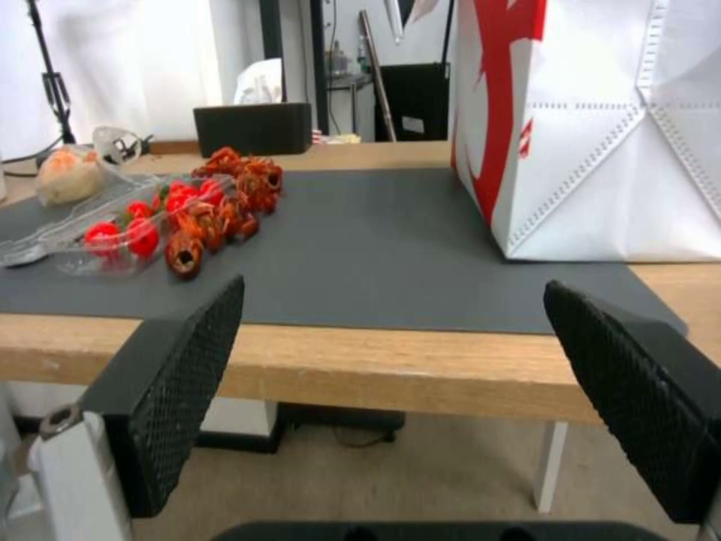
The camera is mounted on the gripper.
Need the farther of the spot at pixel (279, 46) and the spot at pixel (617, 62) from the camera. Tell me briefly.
Probably the spot at pixel (279, 46).

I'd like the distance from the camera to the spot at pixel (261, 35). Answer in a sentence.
Its depth is about 102.7 cm.

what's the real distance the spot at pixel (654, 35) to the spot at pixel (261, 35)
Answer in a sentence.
I'd say 98.1 cm.

